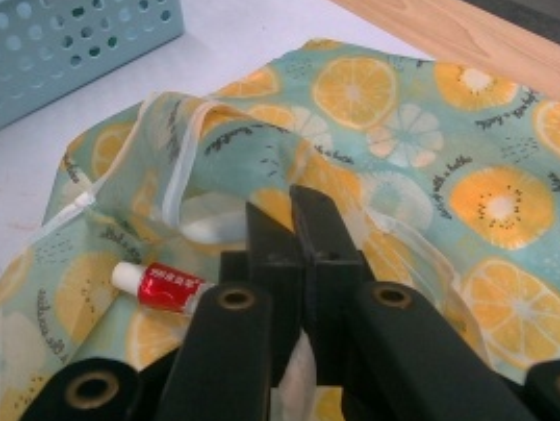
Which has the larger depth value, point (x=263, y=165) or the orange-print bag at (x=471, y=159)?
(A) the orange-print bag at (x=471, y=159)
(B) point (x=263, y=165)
(A)
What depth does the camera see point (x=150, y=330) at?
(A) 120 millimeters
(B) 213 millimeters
(B)
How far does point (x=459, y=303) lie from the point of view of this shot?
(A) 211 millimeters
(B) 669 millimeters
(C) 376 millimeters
(A)
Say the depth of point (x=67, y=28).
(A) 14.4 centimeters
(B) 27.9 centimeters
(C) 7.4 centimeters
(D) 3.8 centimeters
(B)
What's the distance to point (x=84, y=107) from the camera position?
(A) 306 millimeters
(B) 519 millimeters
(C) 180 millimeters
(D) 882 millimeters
(A)
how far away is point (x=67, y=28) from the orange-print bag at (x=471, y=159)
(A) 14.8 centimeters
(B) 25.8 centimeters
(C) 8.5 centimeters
(B)
